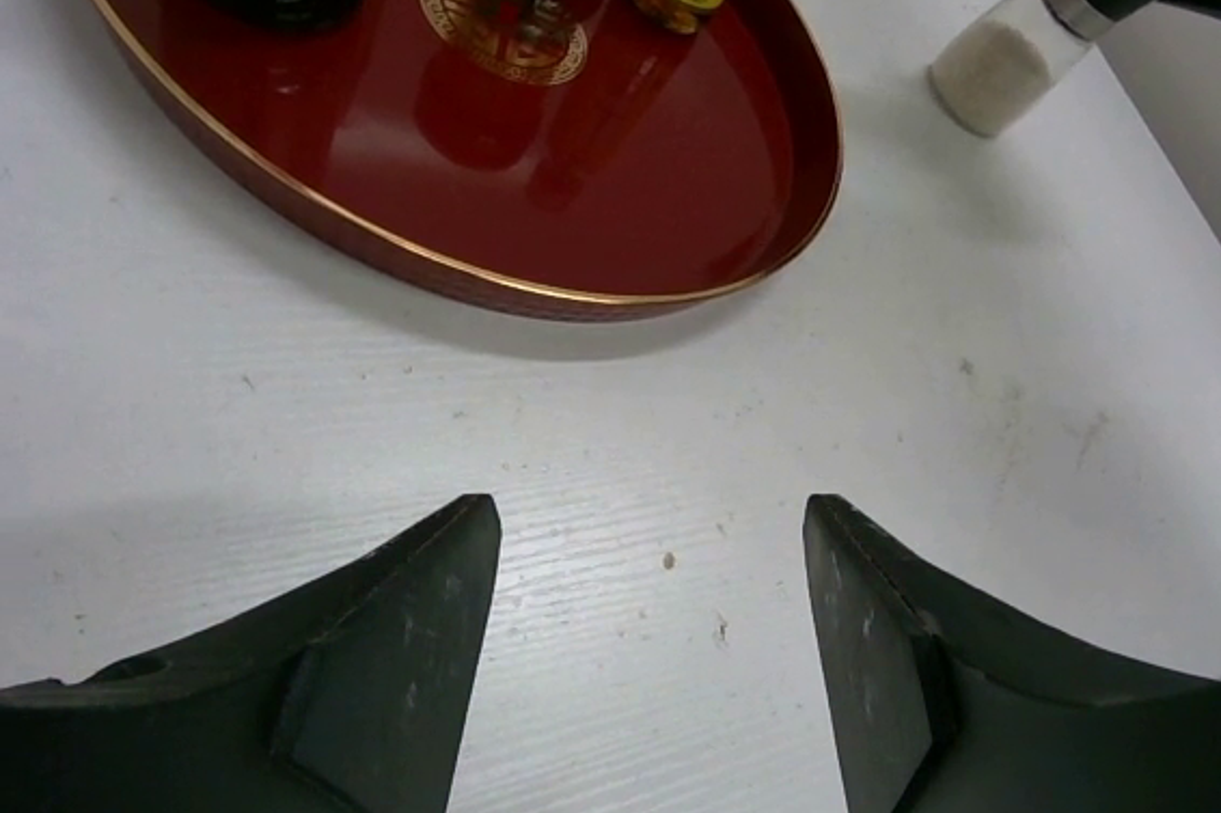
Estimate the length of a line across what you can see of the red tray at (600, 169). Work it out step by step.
Real size ≈ 26.3 cm
Edge pixels: (94, 0), (835, 186)
Size in the image = √((835 - 94)² + (186 - 0)²) = 764 px
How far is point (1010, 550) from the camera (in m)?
0.350
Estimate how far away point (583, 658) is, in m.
0.237
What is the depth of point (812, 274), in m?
0.366
